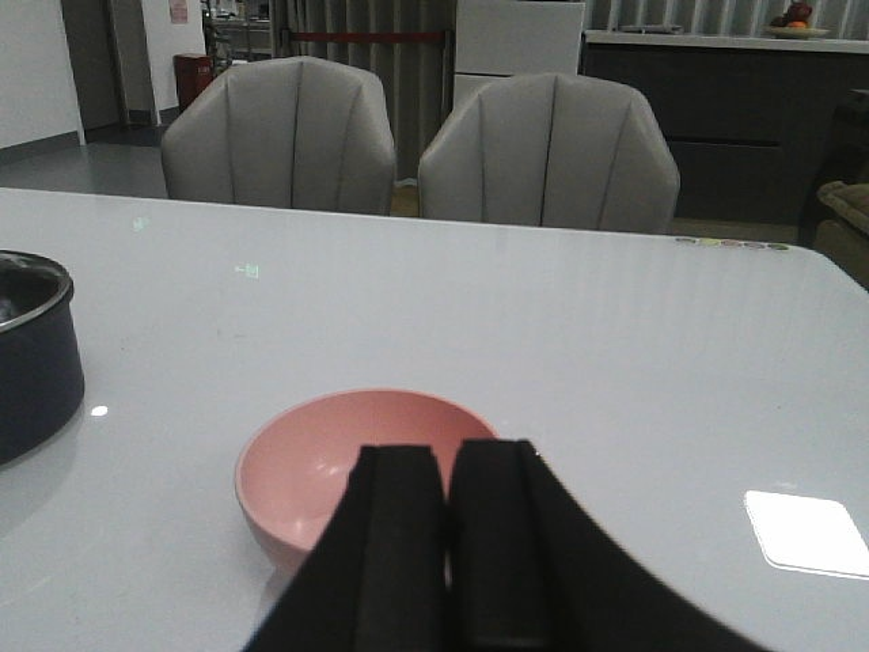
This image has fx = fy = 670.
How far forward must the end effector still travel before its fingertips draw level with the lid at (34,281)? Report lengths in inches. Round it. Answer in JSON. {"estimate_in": 13}
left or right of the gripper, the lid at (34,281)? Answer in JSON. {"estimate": "left"}
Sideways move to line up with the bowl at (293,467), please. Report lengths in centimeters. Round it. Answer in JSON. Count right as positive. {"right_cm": -8}
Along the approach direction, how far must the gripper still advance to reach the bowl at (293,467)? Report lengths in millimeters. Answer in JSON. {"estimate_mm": 217}
